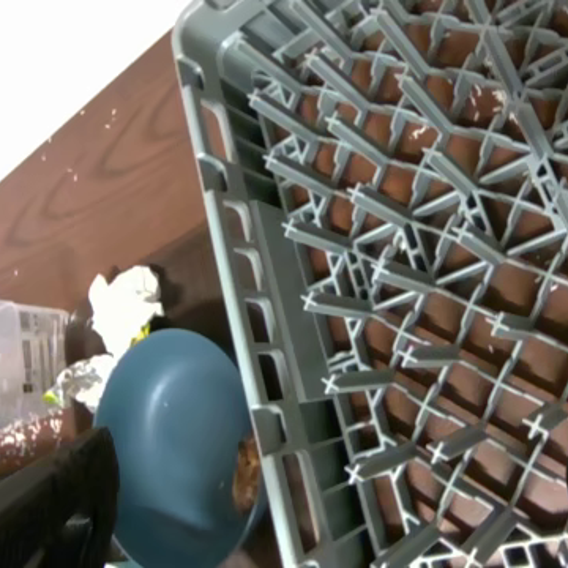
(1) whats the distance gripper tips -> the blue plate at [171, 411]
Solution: 44.0 cm.
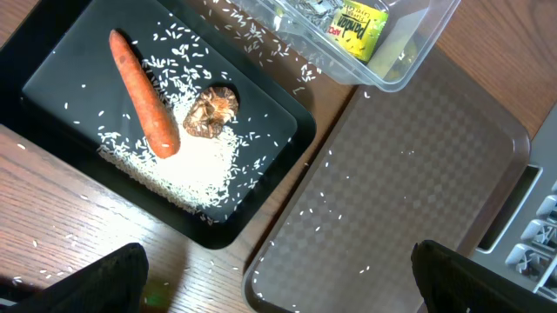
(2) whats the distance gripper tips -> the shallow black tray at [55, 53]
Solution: 31.9 cm.
